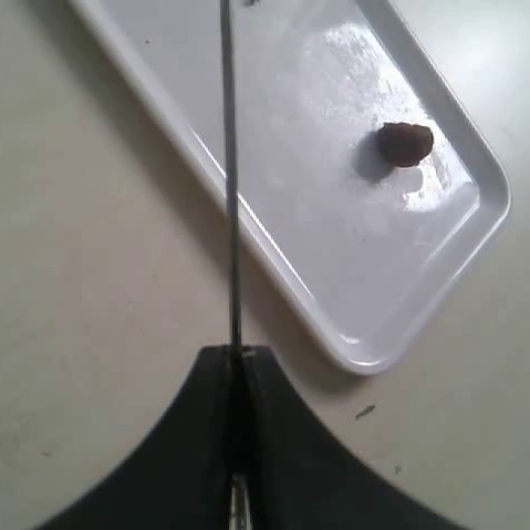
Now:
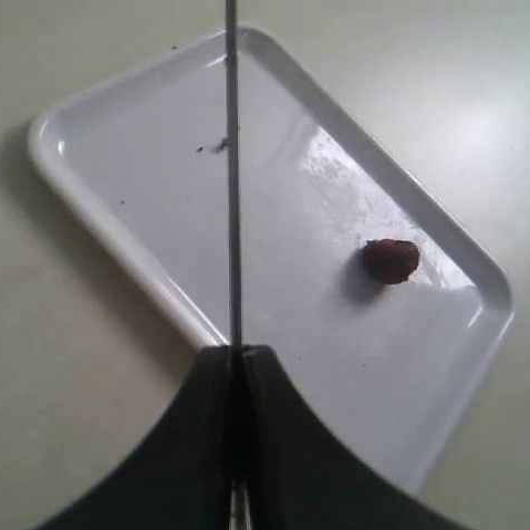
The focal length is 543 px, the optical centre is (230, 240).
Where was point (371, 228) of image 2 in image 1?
[388, 111]
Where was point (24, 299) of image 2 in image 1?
[46, 123]
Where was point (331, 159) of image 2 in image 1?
[357, 35]
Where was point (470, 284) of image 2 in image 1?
[470, 181]
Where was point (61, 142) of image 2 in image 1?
out of view
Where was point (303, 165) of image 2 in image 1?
[330, 36]
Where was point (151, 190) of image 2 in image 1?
[177, 34]
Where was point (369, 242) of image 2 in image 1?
[385, 124]
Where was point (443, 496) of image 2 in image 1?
[420, 362]
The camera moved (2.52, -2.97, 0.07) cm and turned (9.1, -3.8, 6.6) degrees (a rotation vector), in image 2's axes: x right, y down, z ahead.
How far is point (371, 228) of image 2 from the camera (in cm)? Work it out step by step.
Match in image 1: (388, 111)
Lens distortion: small
Without the rotation = (388, 111) rotated by (-9.1, 3.8, -6.6) degrees = (412, 179)
Disparity in y = 179 - 228 = -49 px
Pixels from centre = 179 - 240 = -61 px
Depth = (focal length · move down - pixels from centre · move ahead) / disparity = (543 · (-2.97) - (-61) · 0.07) / (-49) = (-1612.71 - (-4.27)) / (-49) = -1608.44 / (-49) = 32.8 cm
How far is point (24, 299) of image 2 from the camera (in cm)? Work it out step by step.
Match in image 1: (46, 123)
Lens distortion: small
Without the rotation = (46, 123) rotated by (-9.1, 3.8, -6.6) degrees = (81, 231)
Disparity in y = 231 - 299 = -68 px
Pixels from centre = 231 - 240 = -9 px
Depth = (focal length · move down - pixels from centre · move ahead) / disparity = (543 · (-2.97) - (-9) · 0.07) / (-68) = (-1612.71 - (-0.63)) / (-68) = -1612.08 / (-68) = 23.7 cm
